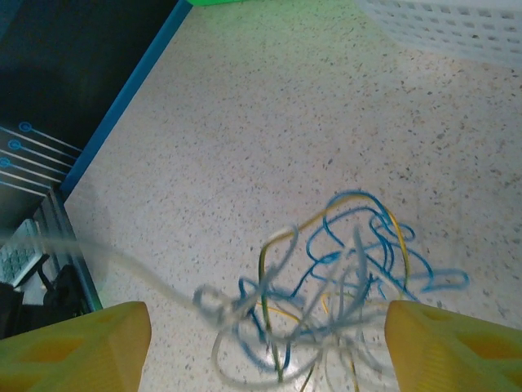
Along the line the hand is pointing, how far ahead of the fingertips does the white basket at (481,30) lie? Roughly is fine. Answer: The fingertips would draw even with the white basket after a forward move of 0.14 metres.
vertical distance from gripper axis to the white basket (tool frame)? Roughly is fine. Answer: In the eye-in-hand camera, the up/down gap between the gripper's aim and the white basket is 0.08 metres up.
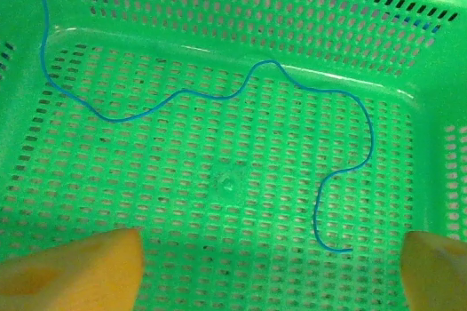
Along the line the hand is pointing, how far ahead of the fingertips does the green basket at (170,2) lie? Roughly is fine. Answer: The fingertips would draw even with the green basket after a forward move of 0.17 metres.
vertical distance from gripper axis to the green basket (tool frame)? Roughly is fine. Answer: In the eye-in-hand camera, the up/down gap between the gripper's aim and the green basket is 0.04 metres up.
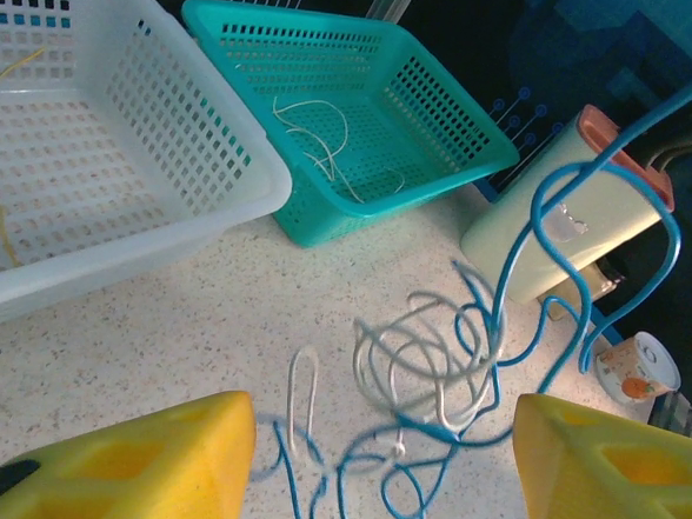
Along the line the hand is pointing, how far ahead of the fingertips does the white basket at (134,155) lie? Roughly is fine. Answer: The fingertips would draw even with the white basket after a forward move of 0.31 metres.
